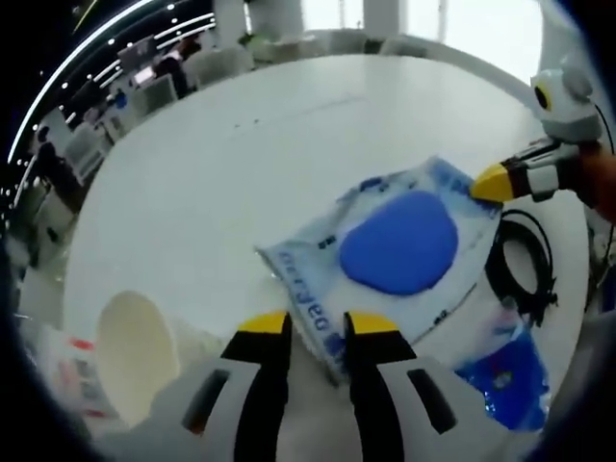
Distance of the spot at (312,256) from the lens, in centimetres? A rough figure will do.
14 centimetres.
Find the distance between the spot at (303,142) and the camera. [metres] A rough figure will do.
0.25 metres.
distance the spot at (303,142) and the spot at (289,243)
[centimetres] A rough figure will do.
16 centimetres.
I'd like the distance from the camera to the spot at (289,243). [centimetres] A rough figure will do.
15 centimetres.
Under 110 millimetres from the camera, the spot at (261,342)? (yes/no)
Yes.
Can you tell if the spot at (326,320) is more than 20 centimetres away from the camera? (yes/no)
No.
